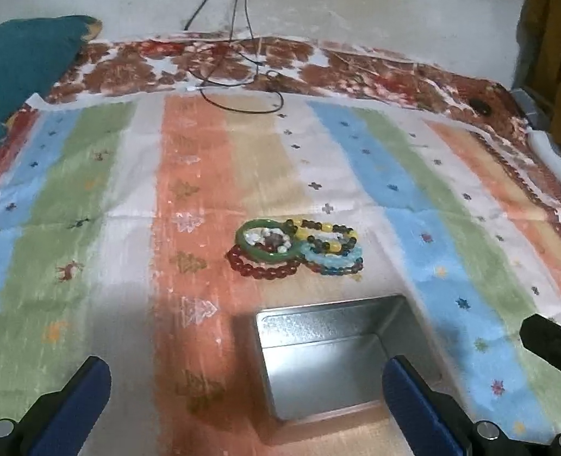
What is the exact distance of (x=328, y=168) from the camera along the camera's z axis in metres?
0.54

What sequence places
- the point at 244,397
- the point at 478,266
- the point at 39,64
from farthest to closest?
the point at 39,64 > the point at 478,266 > the point at 244,397

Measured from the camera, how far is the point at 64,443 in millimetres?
61

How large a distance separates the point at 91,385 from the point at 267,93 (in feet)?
2.51

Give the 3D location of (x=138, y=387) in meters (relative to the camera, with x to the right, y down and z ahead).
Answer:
(-0.115, 0.130, 0.234)

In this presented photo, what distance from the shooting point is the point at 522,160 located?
853 mm

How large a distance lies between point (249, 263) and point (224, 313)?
75 millimetres

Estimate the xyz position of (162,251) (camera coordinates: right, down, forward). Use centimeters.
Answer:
(-13.0, 2.5, 35.3)

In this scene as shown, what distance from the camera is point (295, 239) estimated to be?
404 mm

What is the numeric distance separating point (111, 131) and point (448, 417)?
63.1cm

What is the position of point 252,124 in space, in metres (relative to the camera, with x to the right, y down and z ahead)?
(-0.050, -0.197, 0.612)

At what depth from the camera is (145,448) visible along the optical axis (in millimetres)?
198

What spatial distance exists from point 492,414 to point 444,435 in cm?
31.0

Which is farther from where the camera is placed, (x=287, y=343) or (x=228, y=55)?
(x=228, y=55)

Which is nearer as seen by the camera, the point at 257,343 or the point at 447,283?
the point at 257,343

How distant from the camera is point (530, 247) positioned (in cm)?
50.7

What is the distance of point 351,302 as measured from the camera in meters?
0.27

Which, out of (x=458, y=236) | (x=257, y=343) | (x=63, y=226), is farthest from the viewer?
(x=458, y=236)

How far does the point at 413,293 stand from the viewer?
37.5 centimetres

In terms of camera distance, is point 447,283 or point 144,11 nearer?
point 447,283

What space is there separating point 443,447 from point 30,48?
3.331 ft

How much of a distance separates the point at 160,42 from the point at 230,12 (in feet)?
0.77

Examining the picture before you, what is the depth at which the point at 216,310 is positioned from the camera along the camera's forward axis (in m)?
0.31
